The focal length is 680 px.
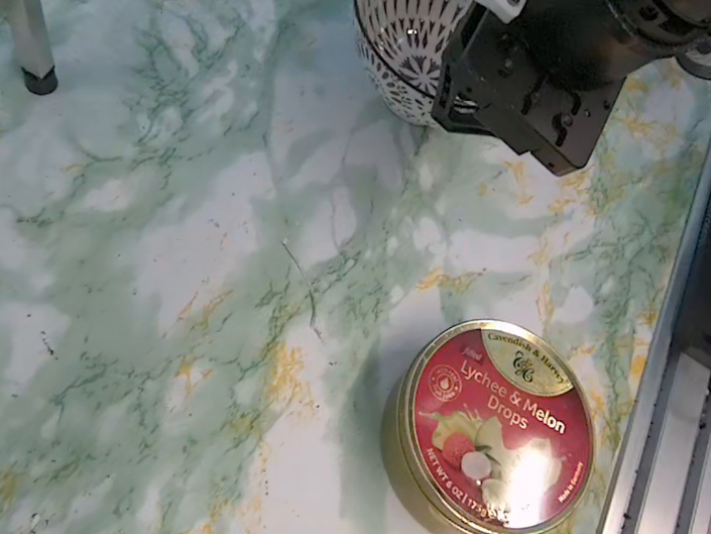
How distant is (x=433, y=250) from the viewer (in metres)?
0.40

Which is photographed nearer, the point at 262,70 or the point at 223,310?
the point at 223,310

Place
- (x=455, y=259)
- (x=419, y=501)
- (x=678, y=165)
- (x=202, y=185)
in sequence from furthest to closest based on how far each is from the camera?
(x=678, y=165), (x=455, y=259), (x=202, y=185), (x=419, y=501)

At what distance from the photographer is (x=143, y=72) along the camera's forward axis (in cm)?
39.5

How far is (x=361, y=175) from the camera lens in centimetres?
40.6

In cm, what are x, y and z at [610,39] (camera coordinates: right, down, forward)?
(8.8, -7.2, 24.2)

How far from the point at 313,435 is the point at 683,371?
233 millimetres

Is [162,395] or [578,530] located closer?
[162,395]

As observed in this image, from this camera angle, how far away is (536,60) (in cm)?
27.4

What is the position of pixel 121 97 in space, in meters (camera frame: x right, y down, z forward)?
(-0.130, -0.087, 0.384)

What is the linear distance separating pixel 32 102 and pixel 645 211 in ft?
1.25

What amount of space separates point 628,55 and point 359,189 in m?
0.18

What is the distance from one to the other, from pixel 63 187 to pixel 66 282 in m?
0.05

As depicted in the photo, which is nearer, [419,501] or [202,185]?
[419,501]

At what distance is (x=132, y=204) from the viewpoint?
357 millimetres

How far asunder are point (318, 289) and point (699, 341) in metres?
0.23

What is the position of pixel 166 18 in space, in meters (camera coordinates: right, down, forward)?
(-0.112, -0.138, 0.416)

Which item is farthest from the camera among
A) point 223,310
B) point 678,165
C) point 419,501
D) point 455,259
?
point 678,165

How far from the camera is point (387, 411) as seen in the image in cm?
33.4

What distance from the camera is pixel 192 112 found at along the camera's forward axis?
1.288 feet

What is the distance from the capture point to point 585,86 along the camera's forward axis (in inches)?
10.85

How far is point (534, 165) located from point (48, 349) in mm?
307

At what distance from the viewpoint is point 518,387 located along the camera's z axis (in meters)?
0.33
